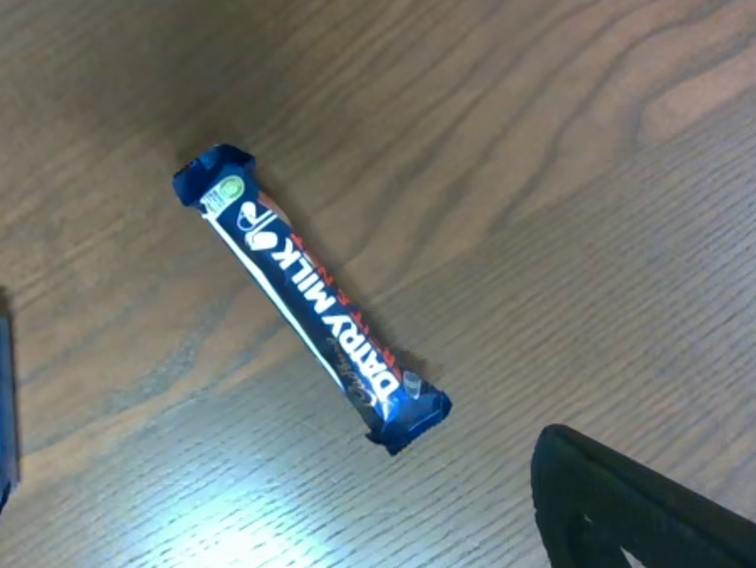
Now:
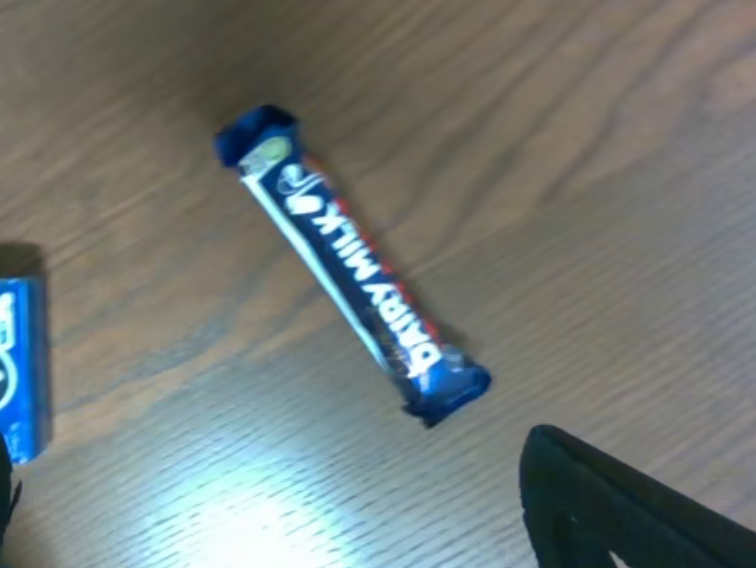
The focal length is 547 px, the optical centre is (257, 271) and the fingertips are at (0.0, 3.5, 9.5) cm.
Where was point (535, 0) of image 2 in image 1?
[476, 39]
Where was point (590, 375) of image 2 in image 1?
[547, 395]
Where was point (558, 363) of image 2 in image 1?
[516, 385]
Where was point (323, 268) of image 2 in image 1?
[282, 301]
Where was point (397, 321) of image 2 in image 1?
[356, 351]
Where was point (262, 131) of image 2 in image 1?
[220, 170]
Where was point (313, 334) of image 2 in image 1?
[279, 365]
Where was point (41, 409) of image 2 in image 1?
[8, 450]
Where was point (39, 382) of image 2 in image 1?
[6, 423]
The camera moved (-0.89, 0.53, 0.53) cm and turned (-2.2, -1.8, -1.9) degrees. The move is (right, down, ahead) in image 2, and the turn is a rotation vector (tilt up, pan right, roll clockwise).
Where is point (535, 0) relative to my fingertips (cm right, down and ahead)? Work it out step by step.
In image 1: (476, 39)
Lens distortion: small
Without the rotation = (476, 39) rotated by (2.2, 1.8, 1.9) degrees = (508, 18)
Disparity in x = 508 - 535 = -27 px
Pixels from centre = 508 - 257 = 251 px
Depth = (focal length * move right - pixels from centre * move ahead) / disparity = (547 * (-0.89) - 251 * 0.53) / (-27) = (-486.83 - 133.03) / (-27) = -619.86 / (-27) = 23.0 cm
Right of the camera ~ 11.8 cm
Down from the camera ~ -11.5 cm
From the fingertips = (right, down, depth) - fingertips = (11.8, -11.5, 23.0) - (0.0, 3.5, 9.5) = (11.8, -15.0, 13.5) cm
Would the fingertips close on that exact spot? no
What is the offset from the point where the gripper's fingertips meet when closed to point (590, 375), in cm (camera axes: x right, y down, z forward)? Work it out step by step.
In image 1: (547, 395)
Lens distortion: small
Without the rotation = (547, 395) rotated by (2.2, 1.8, 1.9) degrees = (563, 385)
Disparity in x = 563 - 590 = -27 px
Pixels from centre = 563 - 257 = 306 px
Depth = (focal length * move right - pixels from centre * move ahead) / disparity = (547 * (-0.89) - 306 * 0.53) / (-27) = (-486.83 - 162.18) / (-27) = -649.01 / (-27) = 24.0 cm
Right of the camera ~ 14.8 cm
Down from the camera ~ 4.6 cm
From the fingertips = (right, down, depth) - fingertips = (14.8, 4.6, 24.0) - (0.0, 3.5, 9.5) = (14.8, 1.1, 14.5) cm
Would the fingertips close on that exact spot? no
